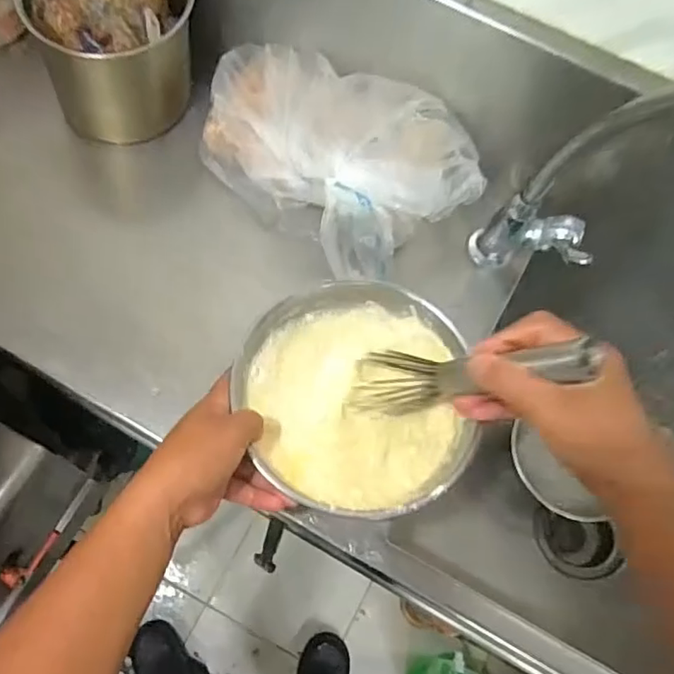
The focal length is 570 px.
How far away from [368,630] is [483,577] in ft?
2.113

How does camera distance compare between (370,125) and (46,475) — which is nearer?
(370,125)

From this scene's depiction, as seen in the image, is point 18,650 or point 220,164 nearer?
point 18,650

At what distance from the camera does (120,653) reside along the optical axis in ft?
0.967

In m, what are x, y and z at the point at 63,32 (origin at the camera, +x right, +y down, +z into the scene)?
(-0.241, -0.259, 0.507)

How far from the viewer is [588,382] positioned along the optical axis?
36.4 centimetres

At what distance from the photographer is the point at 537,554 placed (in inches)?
27.91

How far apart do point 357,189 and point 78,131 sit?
30.5 cm

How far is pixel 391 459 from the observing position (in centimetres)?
46.2

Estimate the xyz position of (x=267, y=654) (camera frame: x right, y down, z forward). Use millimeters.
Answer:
(-153, 707, 1154)

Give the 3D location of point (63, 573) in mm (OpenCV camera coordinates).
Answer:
(-160, 137, 291)

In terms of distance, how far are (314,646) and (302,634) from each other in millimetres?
38

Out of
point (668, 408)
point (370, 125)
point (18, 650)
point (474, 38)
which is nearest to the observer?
point (18, 650)

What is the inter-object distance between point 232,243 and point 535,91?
30.1 cm

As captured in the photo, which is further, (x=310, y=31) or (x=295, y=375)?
(x=310, y=31)

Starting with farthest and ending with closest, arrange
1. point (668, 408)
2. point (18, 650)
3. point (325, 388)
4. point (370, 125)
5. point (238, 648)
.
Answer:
point (238, 648), point (668, 408), point (370, 125), point (325, 388), point (18, 650)

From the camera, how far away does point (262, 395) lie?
18.31 inches

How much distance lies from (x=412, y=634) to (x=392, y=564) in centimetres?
91.9

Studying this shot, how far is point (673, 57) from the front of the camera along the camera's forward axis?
1.671ft

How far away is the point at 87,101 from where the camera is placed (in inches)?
22.38

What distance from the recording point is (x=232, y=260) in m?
0.597

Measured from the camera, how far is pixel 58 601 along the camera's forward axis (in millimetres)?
280

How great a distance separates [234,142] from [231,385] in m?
0.255
